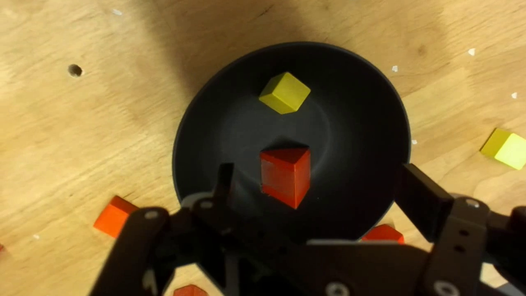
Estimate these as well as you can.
Query: Give your best guess for how wide the small yellow box-shaped block at (x=285, y=93) is. Answer in meters. A rough figure will do.
Result: Approximately 0.03 m
Query: need distance the small yellow box-shaped block at (x=285, y=93) to the orange-red block at (x=285, y=163)
Answer in meters. A rough figure will do.
Result: Approximately 0.06 m
